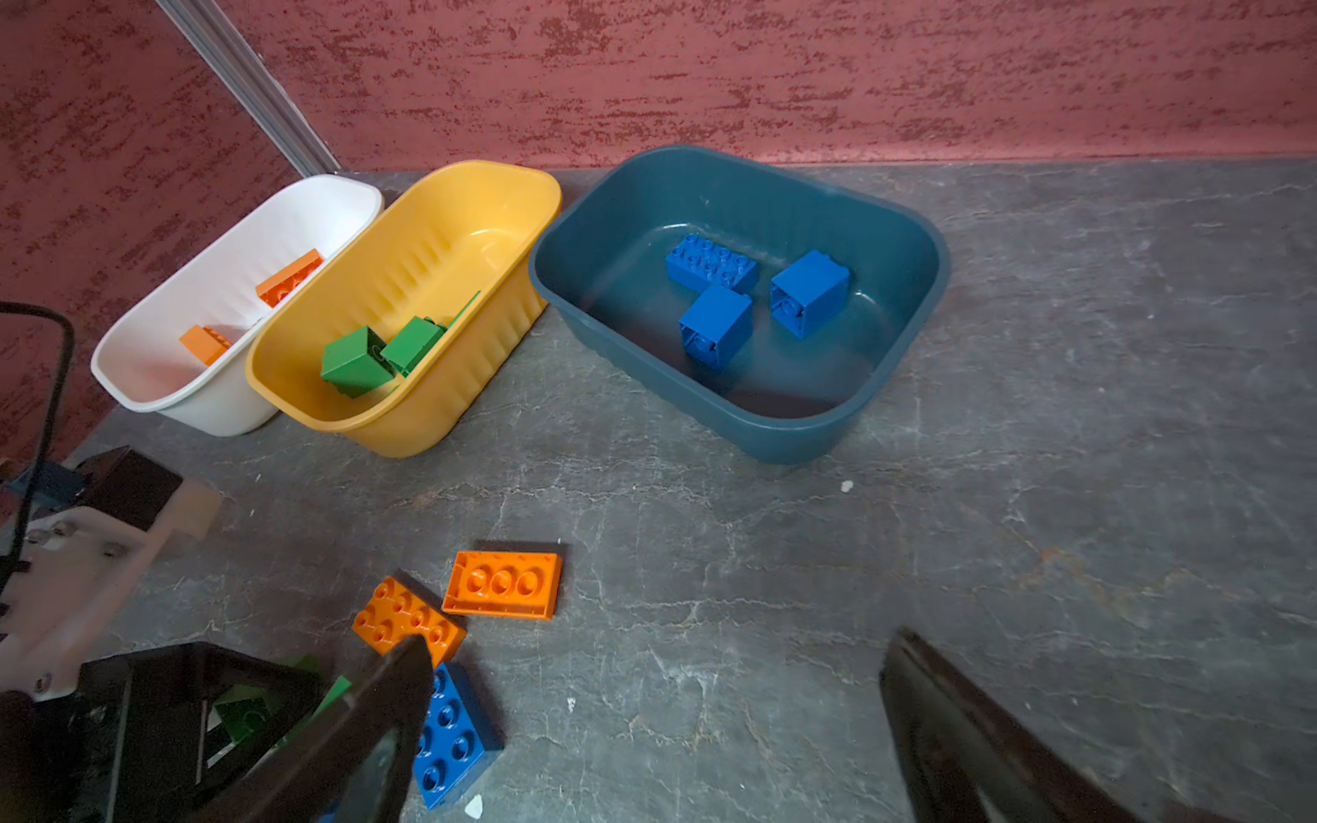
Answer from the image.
Q1. If the image were wrongly displayed as its mirror image, which way would one look from the blue brick at pixel <715, 321> to find the orange brick at pixel <501, 584>, right or left?
[A] left
[B] right
A1. B

Q2. Trimming the image upward from its lower edge, which of the blue lego at pixel <807, 295> or the orange brick at pixel <501, 584> is the last to be trimmed off?
[A] the blue lego
[B] the orange brick
A2. A

Q3. If a zoomed-in crop is centered on the orange brick at pixel <501, 584> and I want it on the blue lego at pixel <807, 295> instead, which way do I slide the crop, left or right?
[A] left
[B] right
A3. B

